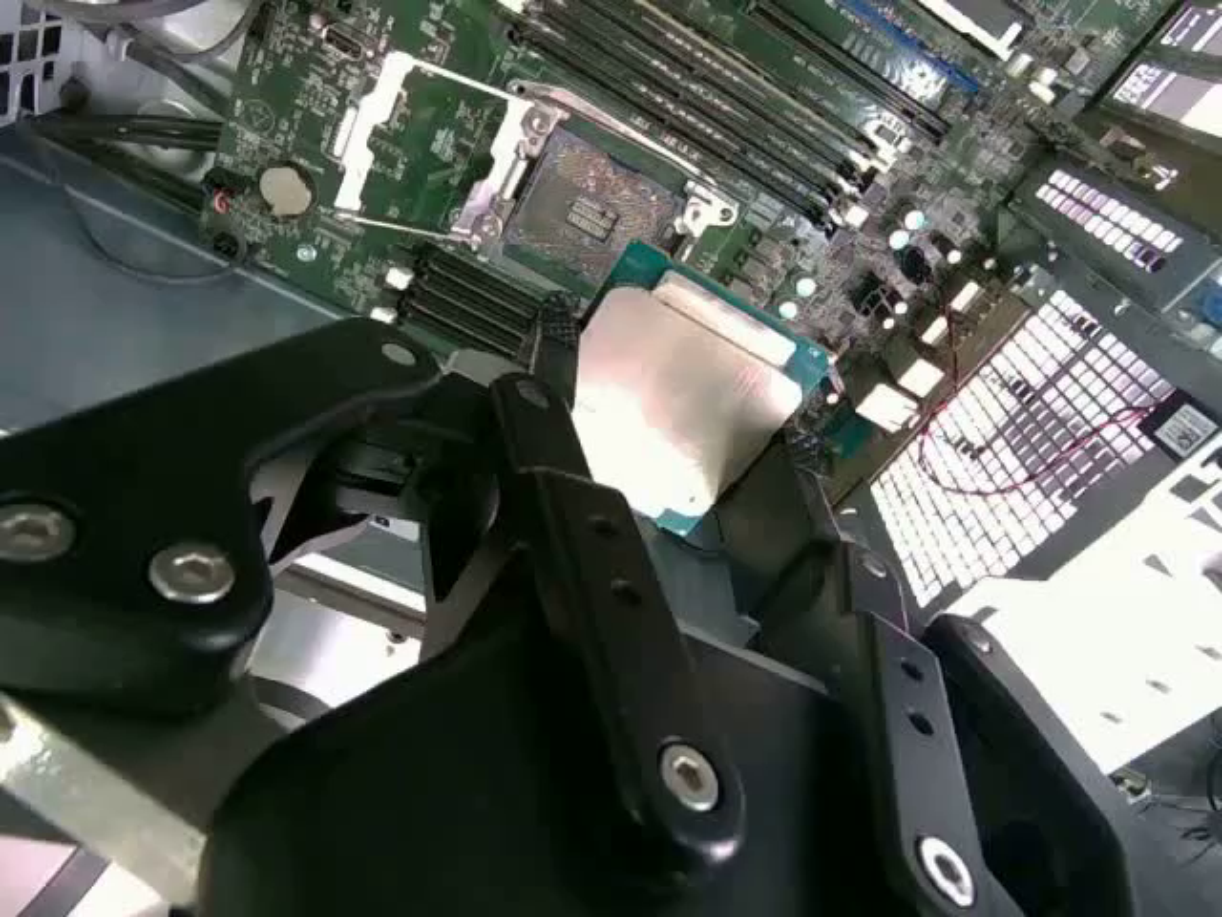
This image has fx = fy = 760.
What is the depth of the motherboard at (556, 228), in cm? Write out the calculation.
Physical size: about 33.1 cm
Endpoints: (203, 228), (999, 228)
Apparent size = 999 - 203 = 796 px
Distance = focal length * physical size / apparent size = 760 * 33.1 / 796 = 31.6 cm
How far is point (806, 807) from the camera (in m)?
0.073
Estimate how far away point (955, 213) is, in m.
0.308
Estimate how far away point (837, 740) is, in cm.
8.4
